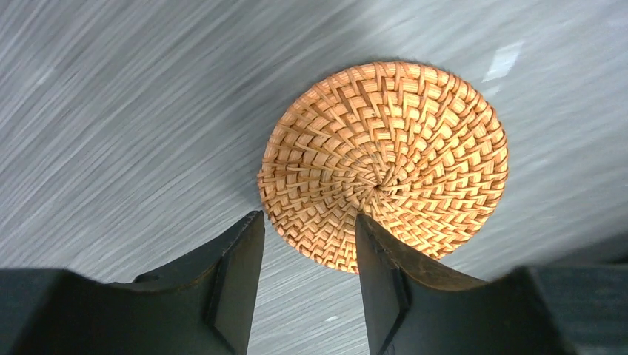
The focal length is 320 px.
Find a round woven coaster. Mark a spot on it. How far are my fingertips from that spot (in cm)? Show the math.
Where the fingertips would meet: pixel (308, 218), depth ≈ 14.9 cm
Round woven coaster: pixel (386, 151), depth ≈ 13.2 cm
Forward = object depth - fingertip depth = 13.2 - 14.9 = -1.7 cm
Right of the fingertips ≈ 3.3 cm
Down from the fingertips ≈ -3.0 cm
Distance = √(forward² + right² + down²) = √((-1.7)² + 3.3² + (-3.0)²) = 4.8 cm
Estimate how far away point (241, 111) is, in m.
0.130
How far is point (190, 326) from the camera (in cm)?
6.1
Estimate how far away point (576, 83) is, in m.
0.121
